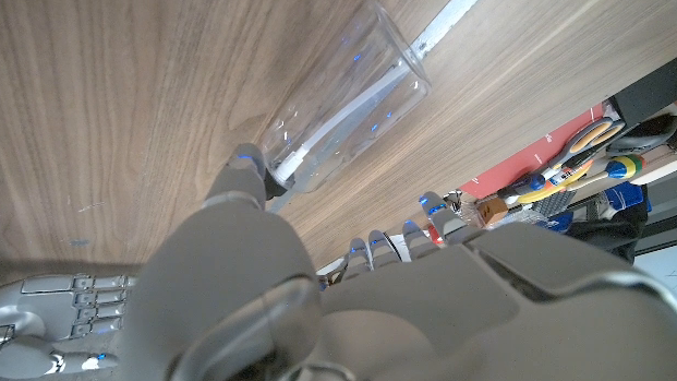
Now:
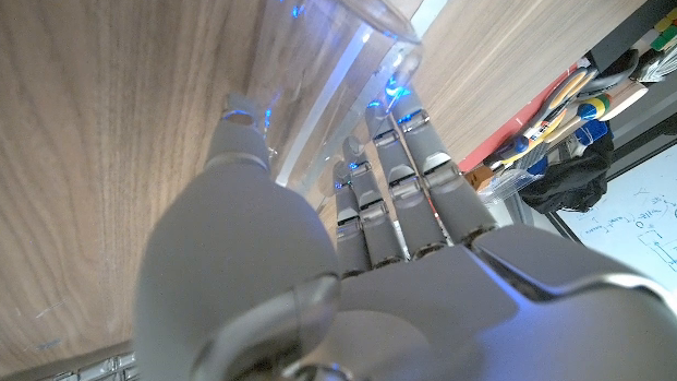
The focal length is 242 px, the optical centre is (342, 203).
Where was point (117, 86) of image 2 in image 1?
[191, 24]
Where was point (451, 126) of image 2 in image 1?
[463, 138]
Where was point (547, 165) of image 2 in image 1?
[572, 221]
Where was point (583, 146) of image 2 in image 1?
[614, 210]
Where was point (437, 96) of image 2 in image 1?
[449, 104]
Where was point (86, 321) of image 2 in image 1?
[113, 231]
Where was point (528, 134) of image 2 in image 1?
[546, 175]
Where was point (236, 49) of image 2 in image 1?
[282, 15]
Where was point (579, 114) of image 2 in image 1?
[607, 170]
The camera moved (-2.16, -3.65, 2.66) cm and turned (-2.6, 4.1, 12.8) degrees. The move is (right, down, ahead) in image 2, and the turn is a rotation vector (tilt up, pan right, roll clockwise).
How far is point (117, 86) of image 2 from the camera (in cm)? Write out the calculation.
Same point in image 1: (191, 24)
Lens distortion: small, but non-square pixels can throw off triangulation
Estimated depth ~ 12.0 cm
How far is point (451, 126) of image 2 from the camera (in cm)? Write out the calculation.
Same point in image 1: (463, 138)
Lens distortion: small
Without the rotation = (463, 138) rotated by (2.6, -4.1, -12.8) degrees = (426, 105)
Shift in x = 426 - 451 = -25 px
Pixels from centre = 426 - 342 = 84 px
Depth = (focal length * move right - pixels from centre * move ahead) / shift = (242 * (-2.16) - 84 * 2.66) / (-25) = (-522.72 - 223.44) / (-25) = -746.16 / (-25) = 29.8 cm
